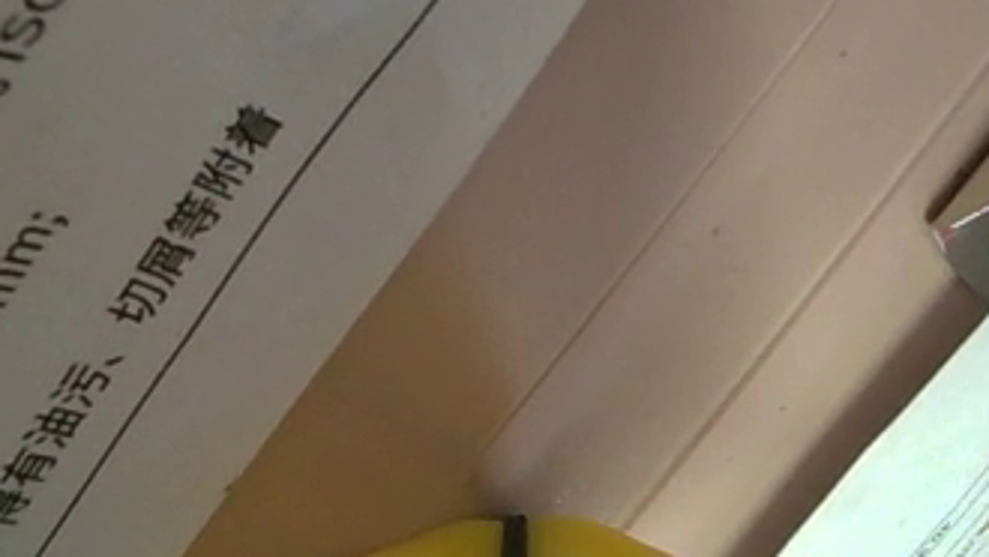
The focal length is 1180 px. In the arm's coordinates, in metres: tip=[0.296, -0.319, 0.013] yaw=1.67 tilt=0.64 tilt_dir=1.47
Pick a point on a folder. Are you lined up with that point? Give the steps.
Folder: at (831, 85)
Spot straight below the gripper: (512, 508)
Error right in the image ≈ 0.032 m
Error up in the image ≈ 0.029 m
Image right, in the arm's axes = (cos(yaw), sin(yaw)) = (cos(1.67), sin(1.67)) = (-0.099, 0.995)
Image up, in the arm's axes = (-sin(yaw), cos(yaw)) = (-0.995, -0.099)
Move = error right * image right + error up * image up = 0.032 * (-0.099, 0.995) + 0.029 * (-0.995, -0.099) = (-0.032, 0.029) m
Target = tip + move = (0.296, -0.319) + (-0.032, 0.029) = (0.264, -0.290) m
Length of the move = sqrt((-0.032)^2 + 0.029^2) = 0.043 m
Lined up (within 0.02 m)? 0.043 >= 0.02, so no
